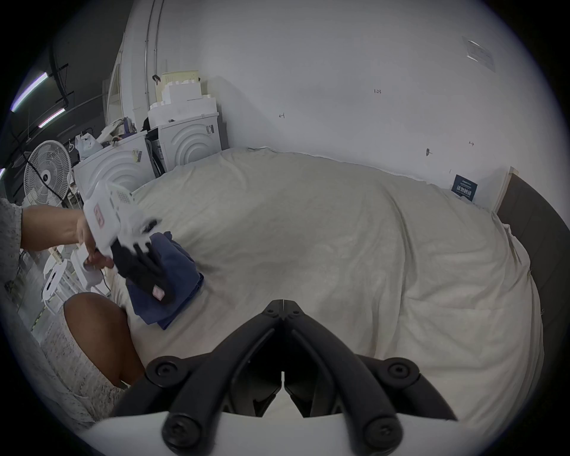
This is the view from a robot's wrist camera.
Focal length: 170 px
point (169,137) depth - 91.9 centimetres
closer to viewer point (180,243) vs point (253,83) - Point (180,243)
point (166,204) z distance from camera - 56.1 centimetres
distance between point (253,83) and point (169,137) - 75.4 centimetres
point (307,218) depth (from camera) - 44.5 centimetres
